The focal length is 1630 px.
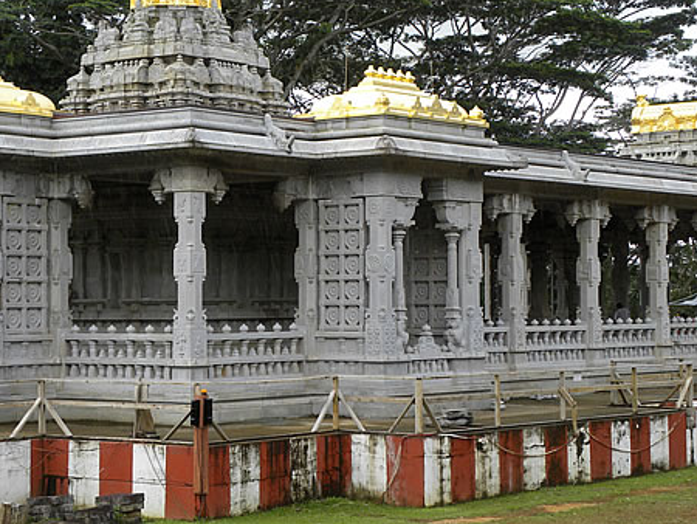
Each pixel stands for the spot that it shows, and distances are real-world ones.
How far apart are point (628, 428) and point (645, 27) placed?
36782mm

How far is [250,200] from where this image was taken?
29.2m

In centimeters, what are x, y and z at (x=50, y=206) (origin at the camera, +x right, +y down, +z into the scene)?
(-476, -88, 2598)

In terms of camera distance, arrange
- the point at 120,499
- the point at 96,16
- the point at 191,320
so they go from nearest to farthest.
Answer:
the point at 120,499, the point at 191,320, the point at 96,16

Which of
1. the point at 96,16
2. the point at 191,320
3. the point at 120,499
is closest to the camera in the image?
the point at 120,499

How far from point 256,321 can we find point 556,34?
29.5 m

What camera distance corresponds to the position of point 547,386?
102 ft

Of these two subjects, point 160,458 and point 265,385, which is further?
point 265,385

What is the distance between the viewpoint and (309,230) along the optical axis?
26.7m

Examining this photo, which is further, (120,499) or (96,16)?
(96,16)

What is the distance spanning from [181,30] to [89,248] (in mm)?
4271

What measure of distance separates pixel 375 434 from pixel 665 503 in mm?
4146

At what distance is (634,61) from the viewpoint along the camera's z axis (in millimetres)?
59187

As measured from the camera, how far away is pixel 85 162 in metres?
25.7

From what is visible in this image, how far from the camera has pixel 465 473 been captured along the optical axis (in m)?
22.4

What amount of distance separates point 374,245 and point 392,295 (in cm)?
91

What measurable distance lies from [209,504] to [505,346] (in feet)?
37.4

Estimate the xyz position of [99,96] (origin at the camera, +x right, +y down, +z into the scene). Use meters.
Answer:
(-4.31, -2.86, 28.18)

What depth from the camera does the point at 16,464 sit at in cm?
2138

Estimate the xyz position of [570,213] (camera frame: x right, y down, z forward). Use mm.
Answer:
(4514, -992, 33249)

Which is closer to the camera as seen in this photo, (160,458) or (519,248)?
(160,458)

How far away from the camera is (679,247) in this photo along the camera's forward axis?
6799 centimetres

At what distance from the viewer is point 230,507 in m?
20.7
